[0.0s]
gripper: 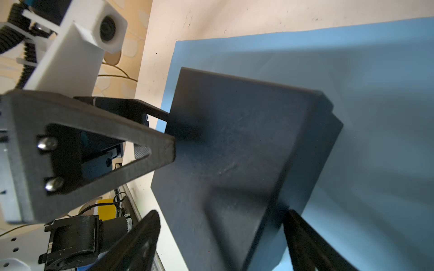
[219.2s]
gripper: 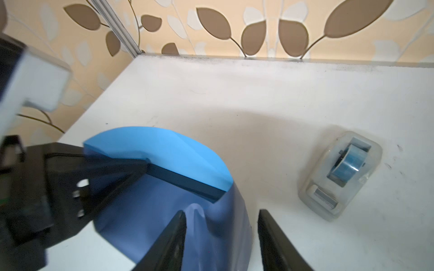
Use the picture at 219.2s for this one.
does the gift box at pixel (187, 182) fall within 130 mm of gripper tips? yes
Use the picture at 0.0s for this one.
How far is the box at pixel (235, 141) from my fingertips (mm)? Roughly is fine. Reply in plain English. Straight-line range from the fingertips to the box at pixel (235, 141): 46 mm.
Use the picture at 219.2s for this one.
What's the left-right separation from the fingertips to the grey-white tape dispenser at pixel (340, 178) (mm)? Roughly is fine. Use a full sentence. The arm's lateral step to align the jaws with the grey-white tape dispenser at pixel (340, 178) is 163 mm to the right.
